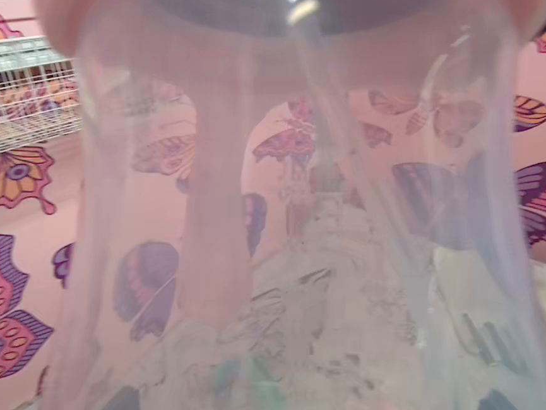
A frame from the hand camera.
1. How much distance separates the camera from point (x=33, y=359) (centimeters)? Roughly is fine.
Roughly 61 cm
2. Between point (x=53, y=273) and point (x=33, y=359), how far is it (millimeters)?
Roughly 107 mm
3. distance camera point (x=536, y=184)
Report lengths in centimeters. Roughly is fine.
Roughly 65 cm
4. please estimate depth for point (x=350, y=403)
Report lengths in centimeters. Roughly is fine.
Roughly 21 cm
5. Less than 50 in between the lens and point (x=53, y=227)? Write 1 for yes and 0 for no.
1
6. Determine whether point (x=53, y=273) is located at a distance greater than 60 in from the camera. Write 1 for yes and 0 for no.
0
